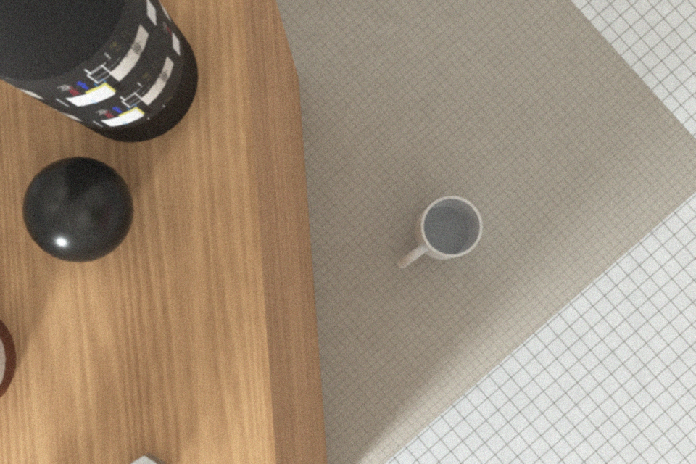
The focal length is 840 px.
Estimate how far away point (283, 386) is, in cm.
54.8
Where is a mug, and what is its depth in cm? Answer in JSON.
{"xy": [446, 230], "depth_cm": 101.8}
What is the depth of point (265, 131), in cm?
55.9
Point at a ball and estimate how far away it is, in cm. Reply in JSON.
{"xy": [77, 209], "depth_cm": 42.2}
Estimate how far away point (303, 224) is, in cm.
90.0
